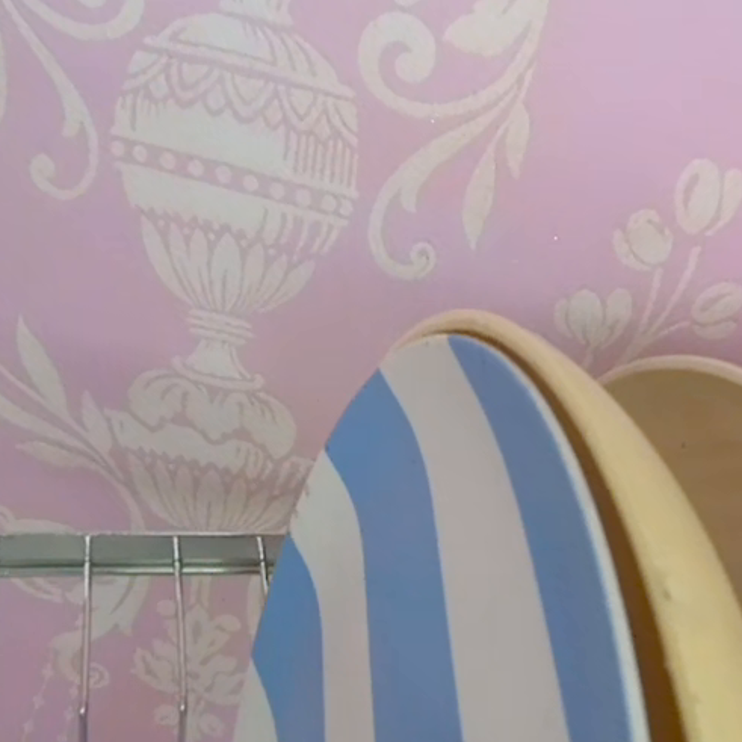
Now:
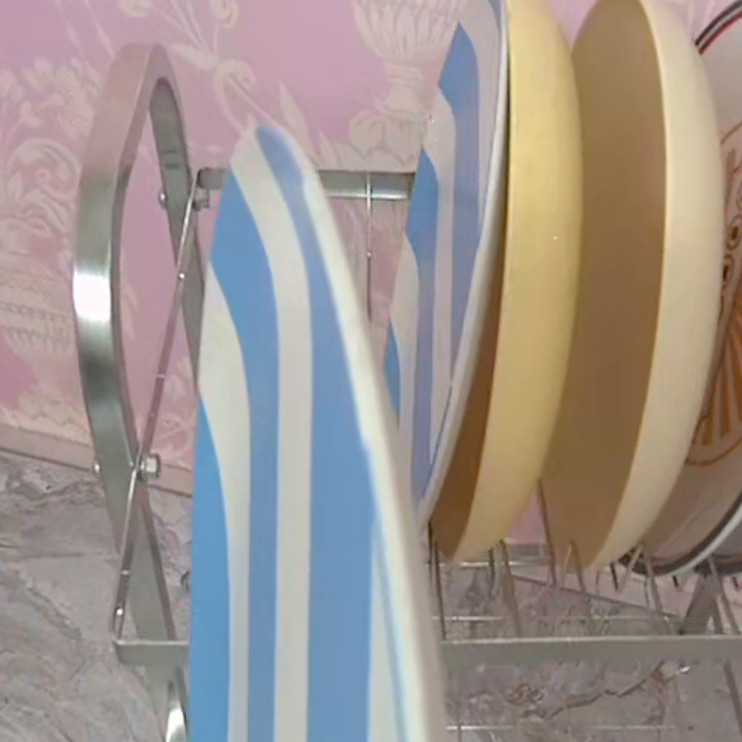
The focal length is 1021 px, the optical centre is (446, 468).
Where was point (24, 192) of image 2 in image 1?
out of view
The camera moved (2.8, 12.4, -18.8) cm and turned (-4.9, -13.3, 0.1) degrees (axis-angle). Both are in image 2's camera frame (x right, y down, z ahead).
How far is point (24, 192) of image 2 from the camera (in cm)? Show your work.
In image 1: out of view, so can't triangulate
Estimated depth ≈ 68.4 cm
